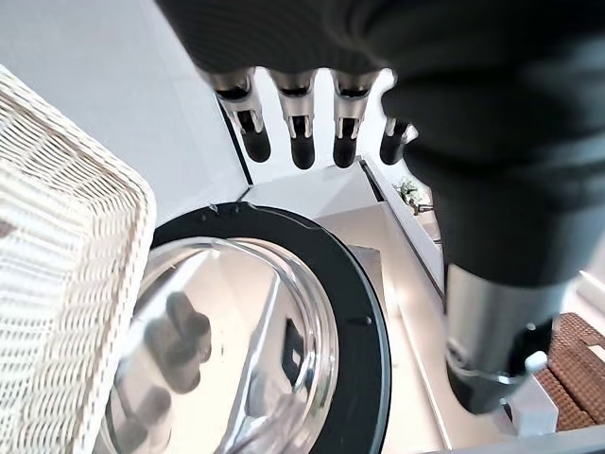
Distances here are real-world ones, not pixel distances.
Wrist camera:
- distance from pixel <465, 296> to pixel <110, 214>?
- The distance is about 33.4 cm.
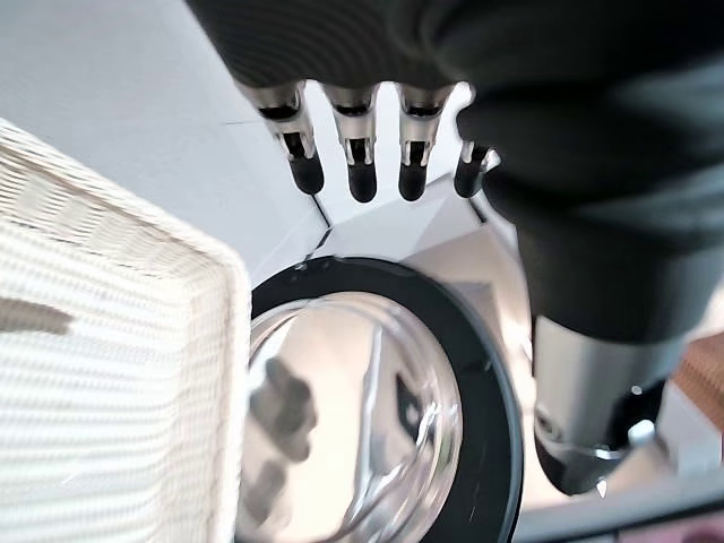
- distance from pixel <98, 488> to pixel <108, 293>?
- The distance is about 14.7 cm.
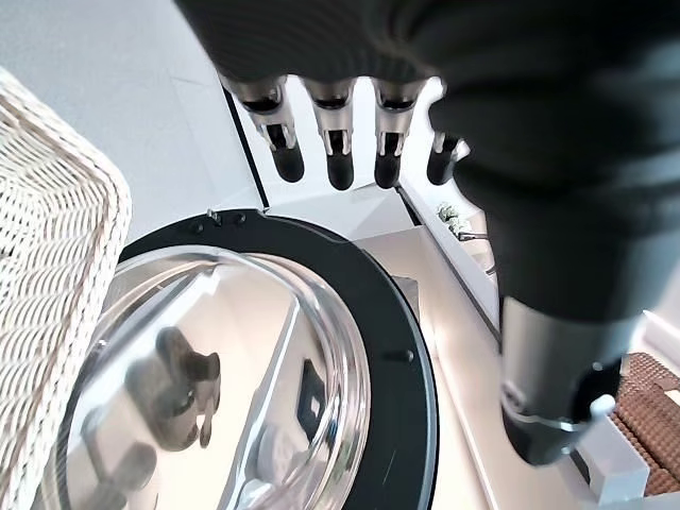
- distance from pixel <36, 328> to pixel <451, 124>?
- The distance is about 27.5 cm.
